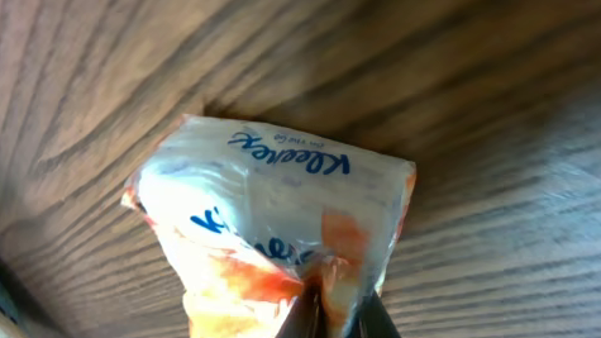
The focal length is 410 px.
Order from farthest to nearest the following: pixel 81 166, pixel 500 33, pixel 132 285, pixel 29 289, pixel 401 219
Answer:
pixel 29 289, pixel 132 285, pixel 81 166, pixel 401 219, pixel 500 33

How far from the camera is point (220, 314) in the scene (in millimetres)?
109

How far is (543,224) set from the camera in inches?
3.03

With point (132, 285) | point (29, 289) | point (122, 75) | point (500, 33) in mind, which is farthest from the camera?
point (29, 289)

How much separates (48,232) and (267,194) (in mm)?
141

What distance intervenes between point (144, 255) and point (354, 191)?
105 mm

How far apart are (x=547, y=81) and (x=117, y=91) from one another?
0.100 metres

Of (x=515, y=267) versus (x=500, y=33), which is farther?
(x=515, y=267)

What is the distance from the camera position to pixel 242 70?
8.8 centimetres

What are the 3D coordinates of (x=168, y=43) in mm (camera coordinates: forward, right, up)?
(93, -29, 28)

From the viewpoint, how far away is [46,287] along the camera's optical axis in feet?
0.737

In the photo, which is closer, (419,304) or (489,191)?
(489,191)

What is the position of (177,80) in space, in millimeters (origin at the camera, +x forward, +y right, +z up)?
(99, -28, 21)

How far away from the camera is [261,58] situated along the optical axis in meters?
0.085

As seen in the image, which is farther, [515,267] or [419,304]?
[419,304]

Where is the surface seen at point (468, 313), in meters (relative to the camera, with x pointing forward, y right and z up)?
(0.100, 0.042, -0.036)

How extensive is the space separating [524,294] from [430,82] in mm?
55

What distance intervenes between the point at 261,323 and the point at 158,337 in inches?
4.61

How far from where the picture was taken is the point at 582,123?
6.3 centimetres

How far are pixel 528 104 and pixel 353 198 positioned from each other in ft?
0.116

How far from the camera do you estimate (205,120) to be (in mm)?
97

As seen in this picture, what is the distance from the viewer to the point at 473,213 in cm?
8.3

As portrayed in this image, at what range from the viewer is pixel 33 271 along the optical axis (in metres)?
0.219
